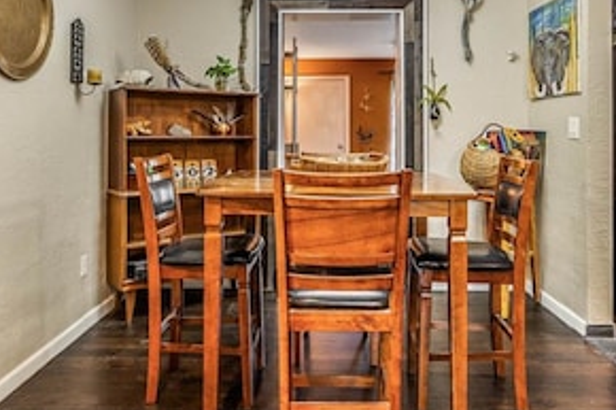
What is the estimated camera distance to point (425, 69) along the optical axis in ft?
14.5

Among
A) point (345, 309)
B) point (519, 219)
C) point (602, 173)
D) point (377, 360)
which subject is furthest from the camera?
point (602, 173)

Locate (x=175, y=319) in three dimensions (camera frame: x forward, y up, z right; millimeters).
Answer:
(2867, -493, -586)

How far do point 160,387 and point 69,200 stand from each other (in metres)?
1.11

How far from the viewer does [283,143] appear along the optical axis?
4.72 m

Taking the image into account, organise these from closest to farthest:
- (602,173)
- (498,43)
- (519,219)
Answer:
(519,219), (602,173), (498,43)

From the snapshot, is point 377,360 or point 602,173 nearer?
point 377,360

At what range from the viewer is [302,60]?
890 centimetres

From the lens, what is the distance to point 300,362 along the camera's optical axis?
10.0 feet

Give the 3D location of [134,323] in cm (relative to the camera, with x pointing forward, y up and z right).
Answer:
(372, -66, -99)

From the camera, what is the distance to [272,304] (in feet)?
13.6

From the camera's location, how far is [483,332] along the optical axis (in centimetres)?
348

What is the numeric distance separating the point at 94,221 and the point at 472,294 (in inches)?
99.9

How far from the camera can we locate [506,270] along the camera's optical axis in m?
2.53

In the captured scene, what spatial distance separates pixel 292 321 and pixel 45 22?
1.93 m

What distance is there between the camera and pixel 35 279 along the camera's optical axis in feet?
9.67

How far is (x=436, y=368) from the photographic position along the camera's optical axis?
3.04m

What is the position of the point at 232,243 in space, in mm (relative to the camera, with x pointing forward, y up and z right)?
(2767, -154, -326)

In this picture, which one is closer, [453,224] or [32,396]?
[453,224]

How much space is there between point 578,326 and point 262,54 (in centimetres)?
272

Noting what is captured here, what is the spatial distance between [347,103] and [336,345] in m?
6.07

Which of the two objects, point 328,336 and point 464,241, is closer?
point 464,241

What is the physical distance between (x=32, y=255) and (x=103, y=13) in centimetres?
162
